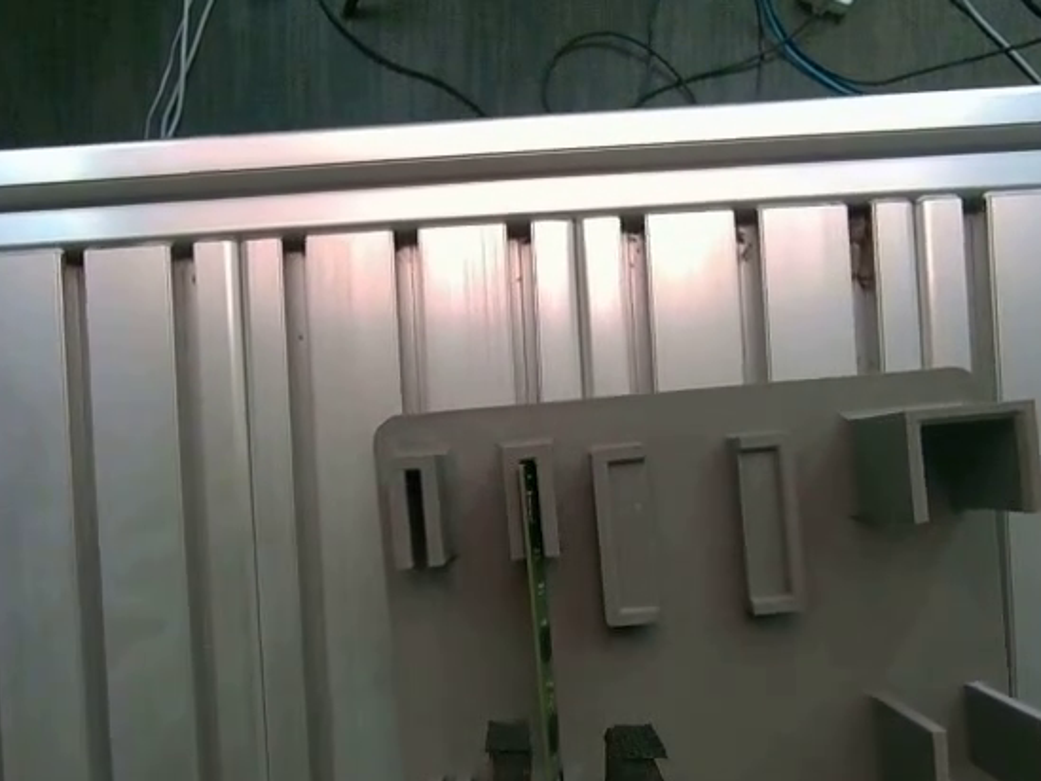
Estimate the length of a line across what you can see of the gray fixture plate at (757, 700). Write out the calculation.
Real size ≈ 20.7 cm
Edge pixels: (394, 670), (1004, 617)
Size in the image = sqrt((1004 - 394)^2 + (670 - 617)^2) = 612 px
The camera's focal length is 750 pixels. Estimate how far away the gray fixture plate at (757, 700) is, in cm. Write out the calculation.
Distance from the camera = focal length * real size / size in the image = 750 * 20.7 / 612 = 25.4 cm
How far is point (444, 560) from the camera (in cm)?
23.2
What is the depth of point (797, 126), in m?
0.258
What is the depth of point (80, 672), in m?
0.262
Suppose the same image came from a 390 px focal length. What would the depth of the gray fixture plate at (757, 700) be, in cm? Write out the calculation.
Distance from the camera = focal length * real size / size in the image = 390 * 20.7 / 612 = 13.2 cm
